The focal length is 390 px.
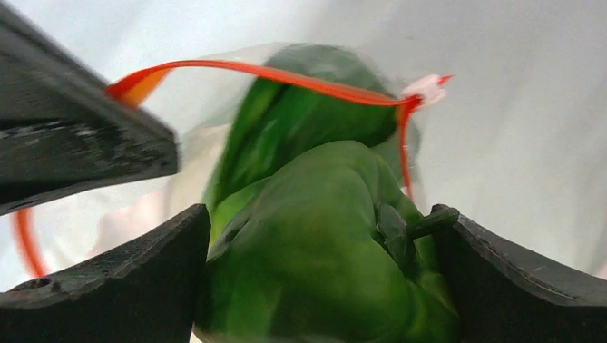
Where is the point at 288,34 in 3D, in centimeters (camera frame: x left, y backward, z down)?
(1.7, -44.1, -15.4)

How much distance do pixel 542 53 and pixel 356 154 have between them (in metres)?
0.37

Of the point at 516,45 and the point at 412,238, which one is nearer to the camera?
the point at 412,238

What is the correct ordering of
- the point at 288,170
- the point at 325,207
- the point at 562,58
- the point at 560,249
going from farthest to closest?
the point at 562,58
the point at 560,249
the point at 288,170
the point at 325,207

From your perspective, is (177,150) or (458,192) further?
(458,192)

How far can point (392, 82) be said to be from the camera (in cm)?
40.4

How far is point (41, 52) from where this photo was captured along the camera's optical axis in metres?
0.11

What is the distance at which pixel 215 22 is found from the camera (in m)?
0.46

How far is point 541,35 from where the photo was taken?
39.3cm

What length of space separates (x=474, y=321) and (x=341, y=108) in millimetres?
87

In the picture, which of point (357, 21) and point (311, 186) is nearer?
point (311, 186)

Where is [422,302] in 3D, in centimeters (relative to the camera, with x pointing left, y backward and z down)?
(-3.1, -10.0, 3.4)

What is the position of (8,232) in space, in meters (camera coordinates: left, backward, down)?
(0.310, -0.424, 0.065)

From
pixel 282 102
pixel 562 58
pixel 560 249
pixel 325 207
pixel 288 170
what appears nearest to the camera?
pixel 325 207

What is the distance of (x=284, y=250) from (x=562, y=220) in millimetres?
340

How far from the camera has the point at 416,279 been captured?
0.11m

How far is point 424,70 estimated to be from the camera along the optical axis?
40.3 cm

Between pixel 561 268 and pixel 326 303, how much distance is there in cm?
5.4

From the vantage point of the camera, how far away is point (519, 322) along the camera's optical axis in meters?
0.08

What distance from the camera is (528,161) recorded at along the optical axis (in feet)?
1.18

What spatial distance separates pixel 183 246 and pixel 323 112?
0.234 feet

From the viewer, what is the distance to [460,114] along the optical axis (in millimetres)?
382

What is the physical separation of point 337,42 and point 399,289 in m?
0.38
